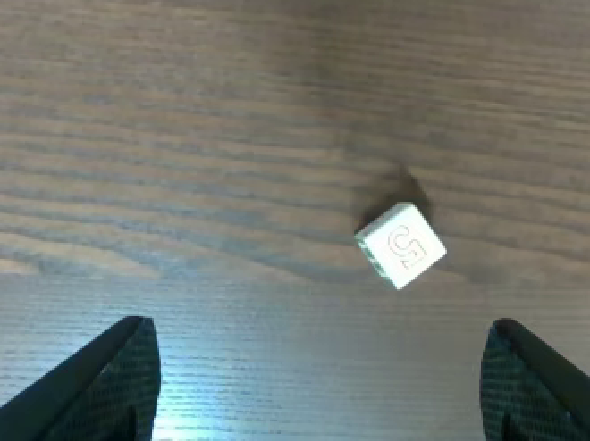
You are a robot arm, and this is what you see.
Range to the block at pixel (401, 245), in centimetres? The block at pixel (401, 245) sits about 27.8 centimetres away.
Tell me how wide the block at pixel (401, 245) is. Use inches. 1.3 inches, roughly.
